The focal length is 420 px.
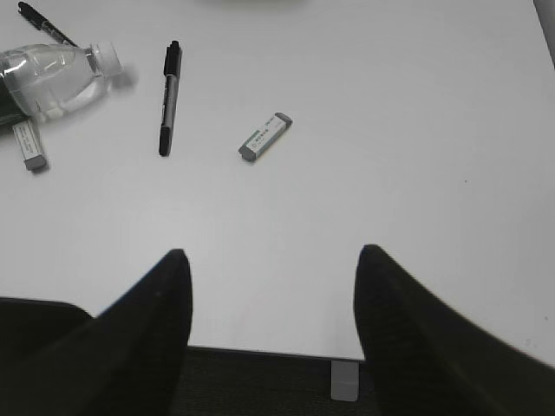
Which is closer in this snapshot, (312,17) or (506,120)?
(506,120)

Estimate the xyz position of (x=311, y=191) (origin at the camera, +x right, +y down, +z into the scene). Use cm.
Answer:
(2.8, 0.0, 37.3)

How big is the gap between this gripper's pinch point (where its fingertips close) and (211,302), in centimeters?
22.0

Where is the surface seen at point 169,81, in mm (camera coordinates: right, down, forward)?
(-108, -108, 420)

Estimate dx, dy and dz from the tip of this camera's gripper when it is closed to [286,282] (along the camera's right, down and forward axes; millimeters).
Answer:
(7, 46, 214)

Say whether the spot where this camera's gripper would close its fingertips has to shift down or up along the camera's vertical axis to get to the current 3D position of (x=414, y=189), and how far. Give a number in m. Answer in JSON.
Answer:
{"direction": "up", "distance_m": 0.028}

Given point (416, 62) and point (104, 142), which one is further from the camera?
point (416, 62)

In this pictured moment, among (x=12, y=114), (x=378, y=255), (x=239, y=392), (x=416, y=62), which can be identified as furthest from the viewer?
(x=239, y=392)

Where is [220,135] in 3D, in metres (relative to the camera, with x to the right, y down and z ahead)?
(-0.055, -0.053, 0.400)

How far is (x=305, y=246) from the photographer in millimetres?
349

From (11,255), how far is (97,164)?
9.9 centimetres

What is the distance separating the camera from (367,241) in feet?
1.154

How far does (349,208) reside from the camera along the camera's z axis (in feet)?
1.201

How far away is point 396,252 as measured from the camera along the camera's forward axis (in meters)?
0.348

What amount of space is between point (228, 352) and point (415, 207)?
0.194 m

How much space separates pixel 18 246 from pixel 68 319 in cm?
7.8

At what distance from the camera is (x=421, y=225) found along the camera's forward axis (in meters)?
0.360

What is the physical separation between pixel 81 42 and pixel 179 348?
0.439 meters

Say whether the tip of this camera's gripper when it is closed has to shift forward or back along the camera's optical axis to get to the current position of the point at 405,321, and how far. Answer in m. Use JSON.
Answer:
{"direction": "back", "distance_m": 0.037}

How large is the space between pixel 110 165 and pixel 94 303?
0.405 ft

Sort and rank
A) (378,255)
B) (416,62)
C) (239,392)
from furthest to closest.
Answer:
(239,392) → (416,62) → (378,255)

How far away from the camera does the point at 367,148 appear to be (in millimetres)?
396

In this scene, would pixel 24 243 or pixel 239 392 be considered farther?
pixel 239 392

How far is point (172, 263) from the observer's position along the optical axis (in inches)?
4.22

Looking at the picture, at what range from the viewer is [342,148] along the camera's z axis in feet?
1.296

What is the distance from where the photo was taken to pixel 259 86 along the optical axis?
1.409 feet
